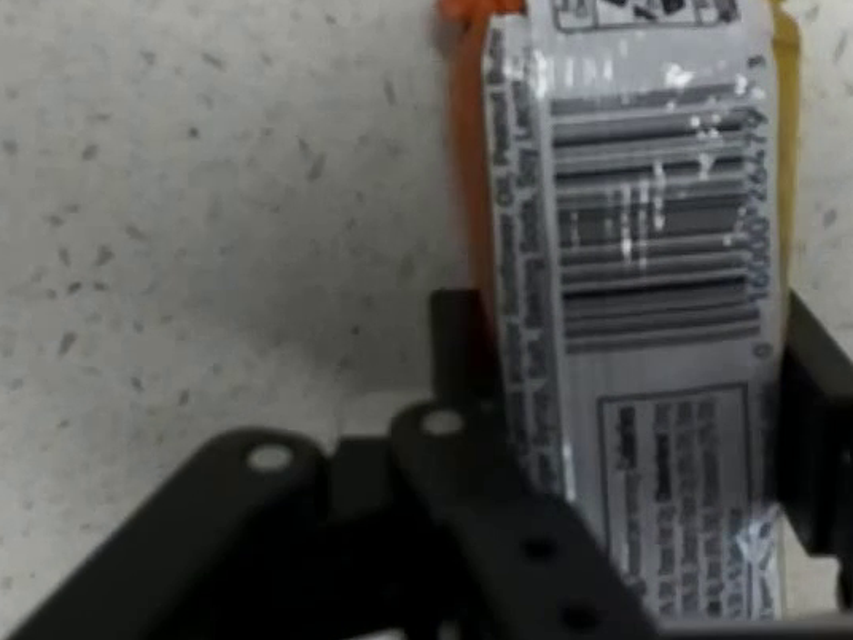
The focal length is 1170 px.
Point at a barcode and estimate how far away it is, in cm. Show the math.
Position in the image: (664, 198)
Edges: (657, 93), (672, 344)
Apparent size = sqrt((672 - 657)^2 + (344 - 93)^2) = 251 px
Actual size: about 3.1 cm
Distance = focal length * actual size / apparent size = 1170 * 3.1 / 251 = 14.5 cm
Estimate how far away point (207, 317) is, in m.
0.183
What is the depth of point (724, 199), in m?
0.141
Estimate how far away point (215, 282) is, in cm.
18.1
